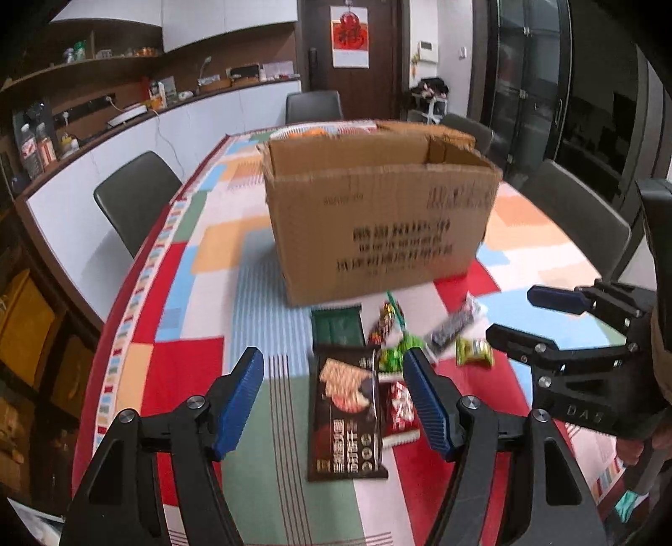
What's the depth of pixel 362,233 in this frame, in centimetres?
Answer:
Roughly 22.4 cm from the viewpoint.
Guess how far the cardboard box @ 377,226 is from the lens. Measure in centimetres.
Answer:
Looks like 22.2 cm.
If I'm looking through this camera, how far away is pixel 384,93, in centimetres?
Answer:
It's roughly 195.1 cm from the lens.
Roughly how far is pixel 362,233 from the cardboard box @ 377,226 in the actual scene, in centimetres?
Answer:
1.5 cm or so.
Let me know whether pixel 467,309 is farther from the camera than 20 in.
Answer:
no
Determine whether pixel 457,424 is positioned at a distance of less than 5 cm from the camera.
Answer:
no
